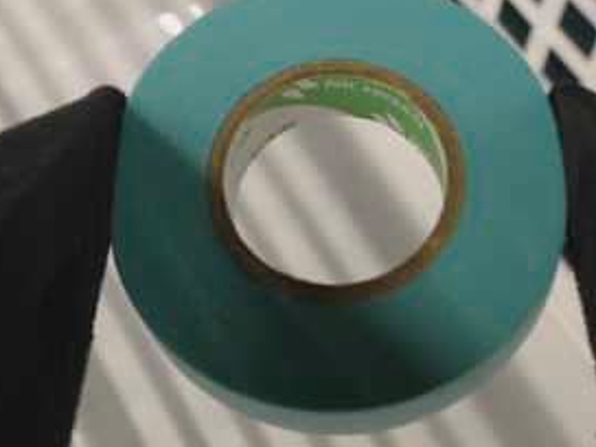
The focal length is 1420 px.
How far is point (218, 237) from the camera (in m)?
0.14
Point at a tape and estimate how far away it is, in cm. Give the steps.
Pixel: (369, 356)
Edge pixels: (115, 203), (564, 203)
Size in the image = 564 - 115 = 449 px
Actual size ≈ 4.4 cm
Depth = focal length × actual size / size in the image = 1420 × 4.4 / 449 = 13.9 cm
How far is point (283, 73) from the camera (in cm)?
15.0
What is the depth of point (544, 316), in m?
0.33
